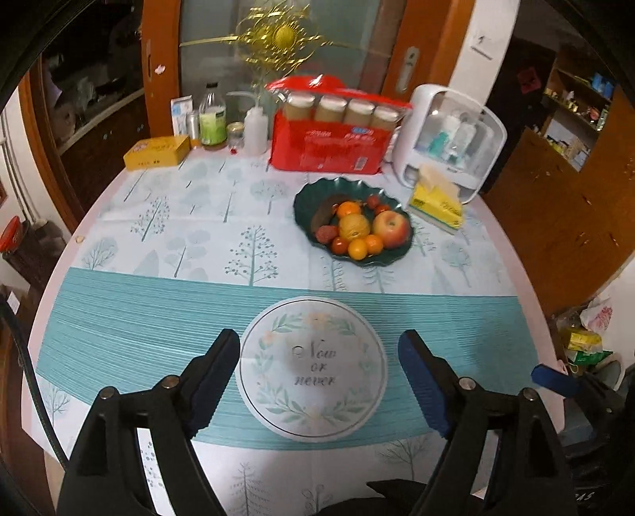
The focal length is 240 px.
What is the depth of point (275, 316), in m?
0.34
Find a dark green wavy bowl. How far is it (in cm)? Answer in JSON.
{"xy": [309, 197], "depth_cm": 48.1}
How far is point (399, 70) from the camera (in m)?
0.49
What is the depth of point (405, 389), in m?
0.30
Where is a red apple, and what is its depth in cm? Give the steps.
Location: (391, 226)
Edge pixels: (379, 213), (404, 243)
Size in the image = √((404 - 379)² + (243 - 213)²) = 39 px
Actual size ≈ 6.8 cm
Depth = focal length · actual size / size in the image = 240 · 6.8 / 39 = 41.8 cm
